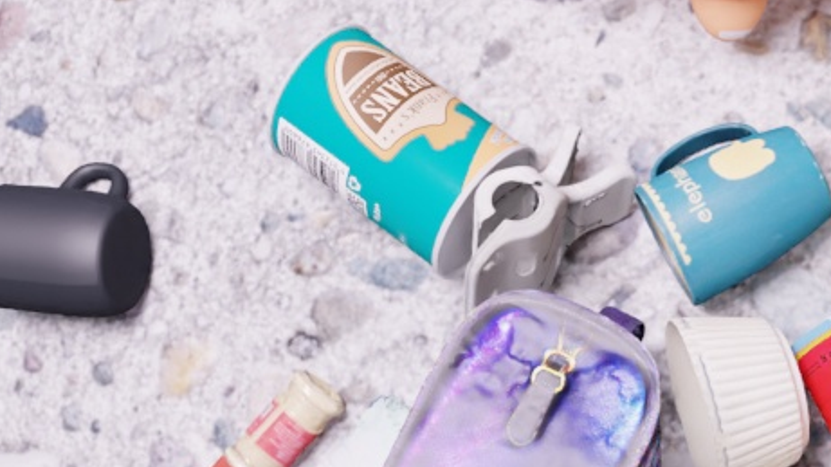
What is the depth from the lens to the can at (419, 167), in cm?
106.0
